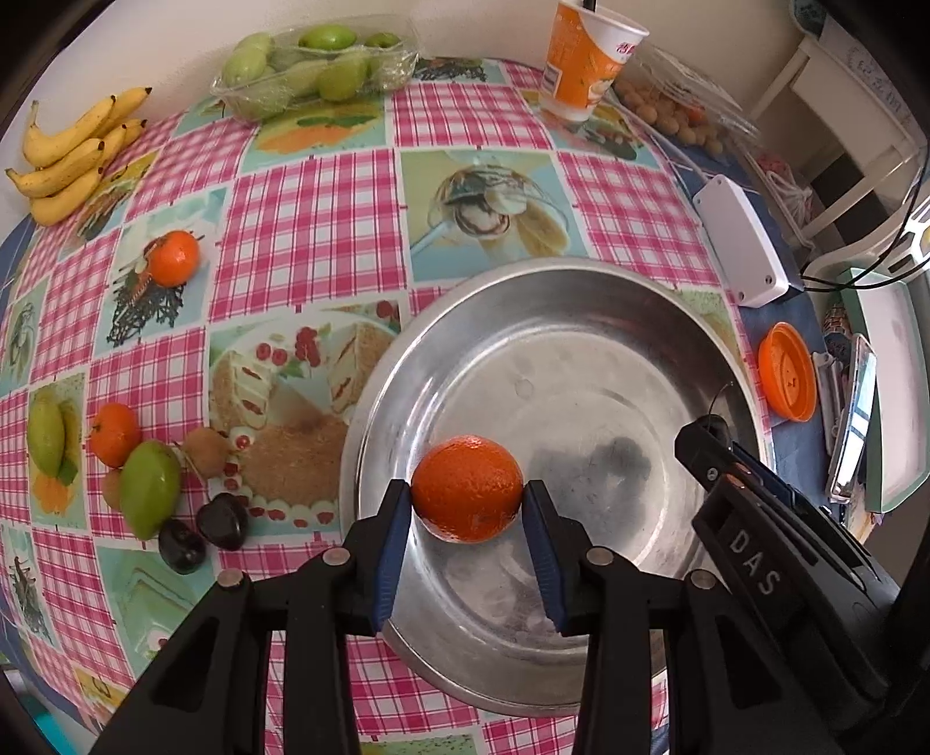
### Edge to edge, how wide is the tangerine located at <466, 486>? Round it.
It measures about 4 cm.

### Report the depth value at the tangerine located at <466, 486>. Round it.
Maybe 11 cm.

